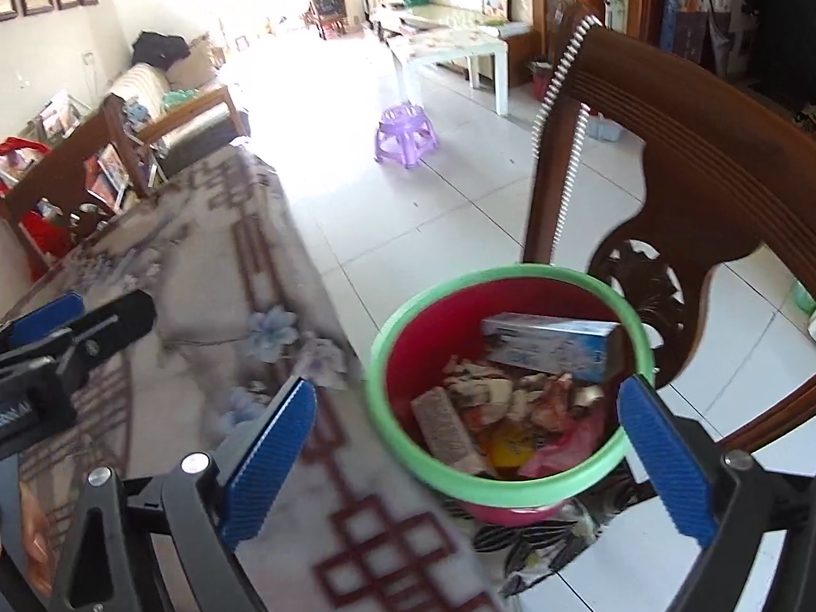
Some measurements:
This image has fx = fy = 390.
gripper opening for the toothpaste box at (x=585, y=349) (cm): 5.6
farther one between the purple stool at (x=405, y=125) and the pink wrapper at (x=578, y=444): purple stool
